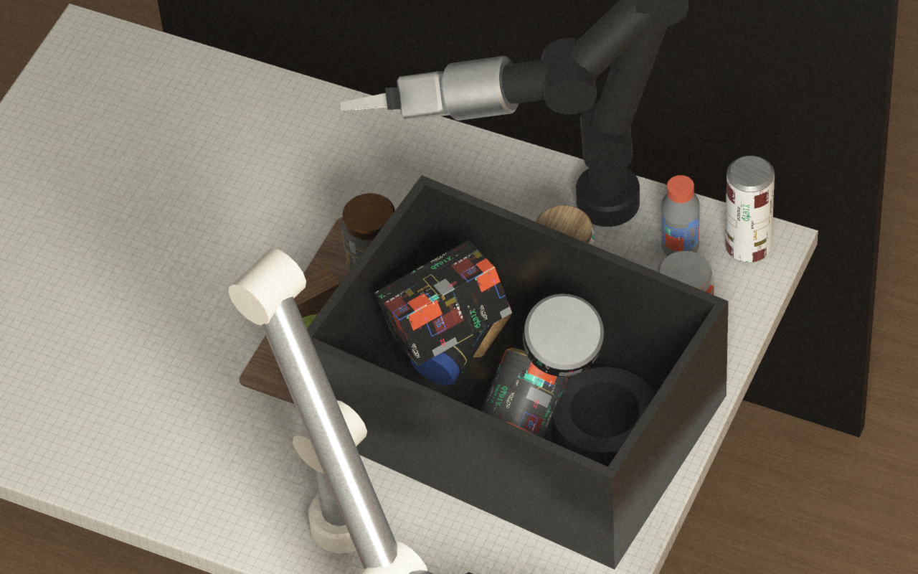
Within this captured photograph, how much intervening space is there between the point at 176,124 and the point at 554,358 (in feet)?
2.219

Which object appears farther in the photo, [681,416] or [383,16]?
[383,16]

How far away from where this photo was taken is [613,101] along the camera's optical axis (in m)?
3.549

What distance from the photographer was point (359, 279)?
136.21 inches

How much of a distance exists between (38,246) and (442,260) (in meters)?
0.543

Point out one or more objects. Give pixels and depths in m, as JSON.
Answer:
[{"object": "bottle", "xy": [680, 217], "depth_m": 3.601}]

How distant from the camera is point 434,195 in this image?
3530 millimetres

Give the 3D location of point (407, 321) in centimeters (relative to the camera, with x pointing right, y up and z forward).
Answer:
(-5.5, -3.7, 340.5)

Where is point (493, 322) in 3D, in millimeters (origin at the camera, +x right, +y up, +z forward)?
(38, -38, 3456)

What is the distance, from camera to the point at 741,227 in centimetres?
360.1

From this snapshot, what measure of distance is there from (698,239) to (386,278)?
381 millimetres

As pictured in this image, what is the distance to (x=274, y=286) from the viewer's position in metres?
3.158

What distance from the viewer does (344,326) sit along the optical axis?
11.391 ft

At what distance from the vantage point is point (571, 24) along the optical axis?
391.1cm

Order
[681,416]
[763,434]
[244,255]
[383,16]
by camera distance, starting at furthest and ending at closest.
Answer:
[763,434] → [383,16] → [244,255] → [681,416]

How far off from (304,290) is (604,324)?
349 mm

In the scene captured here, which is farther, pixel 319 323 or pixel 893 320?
pixel 893 320

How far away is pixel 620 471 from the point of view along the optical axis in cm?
328.3
